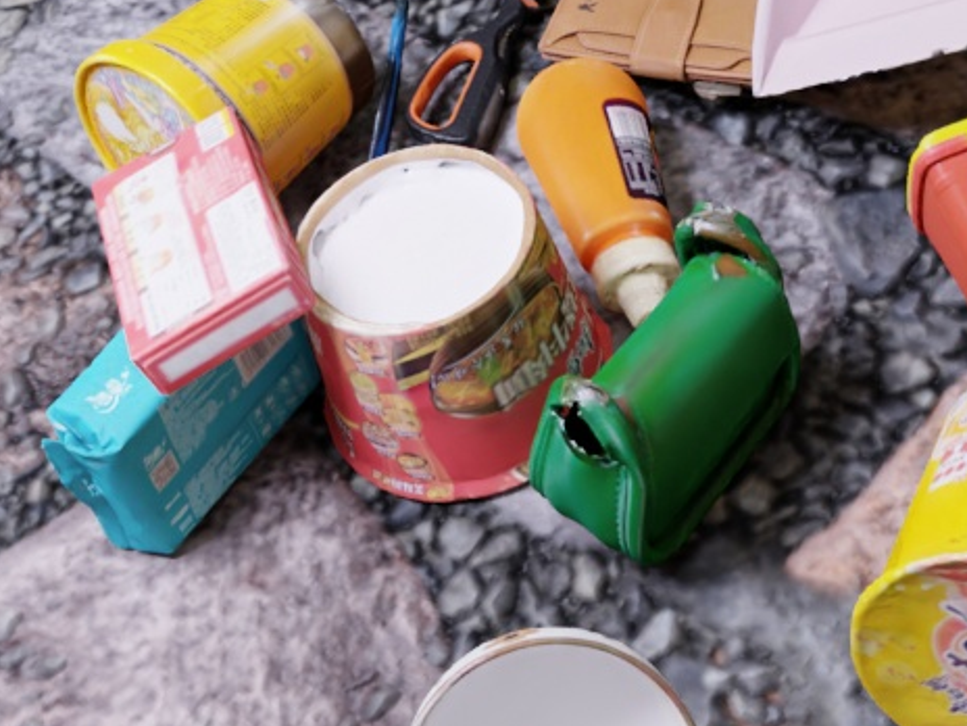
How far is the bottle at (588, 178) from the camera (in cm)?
92.1
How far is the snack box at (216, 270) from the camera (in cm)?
83.7
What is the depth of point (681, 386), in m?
0.771
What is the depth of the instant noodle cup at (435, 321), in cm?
86.0
